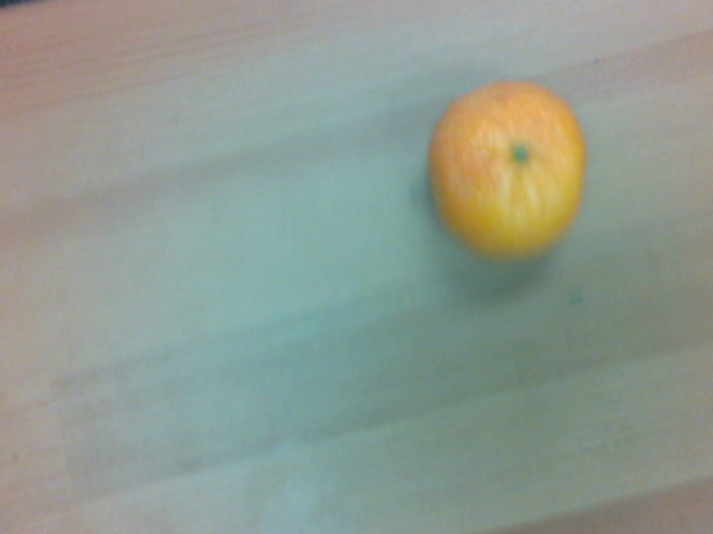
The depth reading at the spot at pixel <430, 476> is 11.8 in.
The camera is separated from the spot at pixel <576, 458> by 11.7 in.
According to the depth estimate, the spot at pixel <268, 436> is 11.9 in from the camera.
